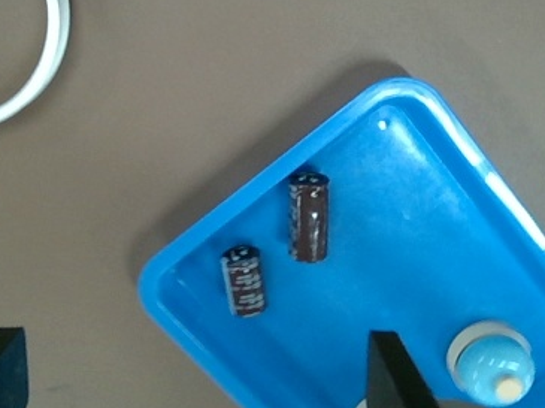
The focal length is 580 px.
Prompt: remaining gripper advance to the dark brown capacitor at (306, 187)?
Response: 0.246 m

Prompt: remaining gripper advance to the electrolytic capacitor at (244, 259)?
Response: 0.258 m

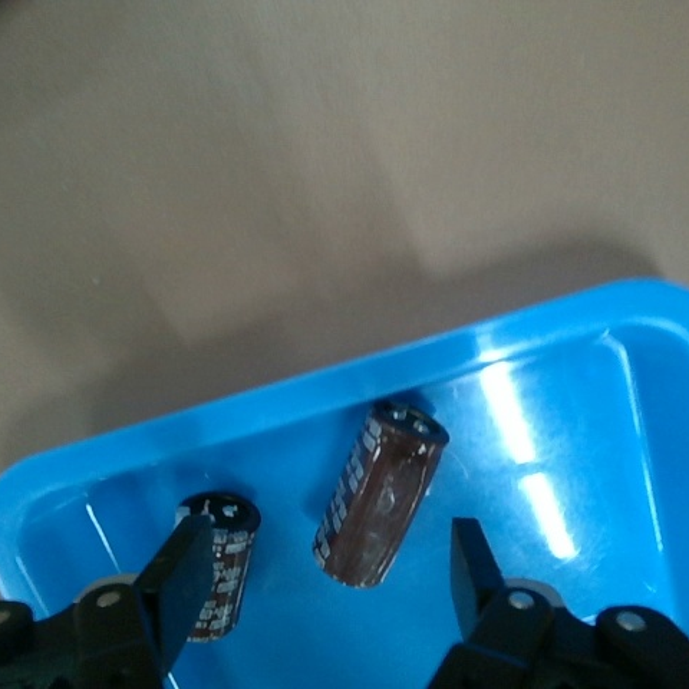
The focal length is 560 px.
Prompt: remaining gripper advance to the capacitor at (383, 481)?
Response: 0.022 m

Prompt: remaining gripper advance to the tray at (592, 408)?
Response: 0.047 m

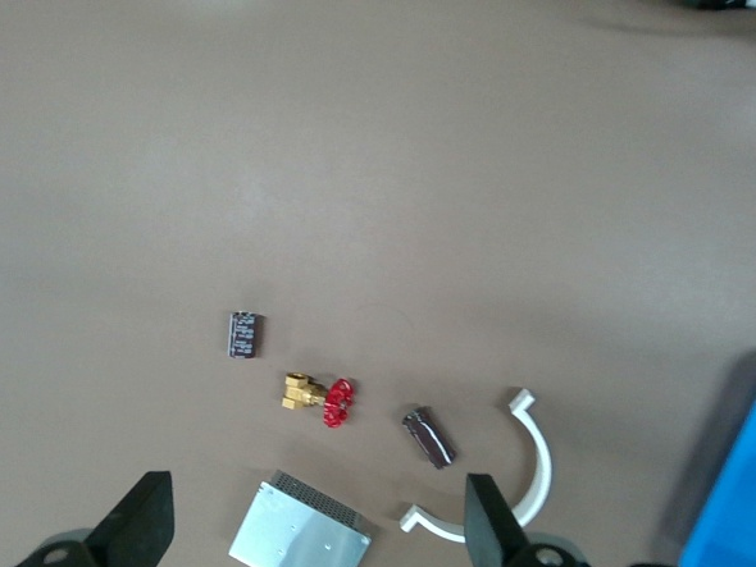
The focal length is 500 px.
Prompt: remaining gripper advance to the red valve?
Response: 0.337 m

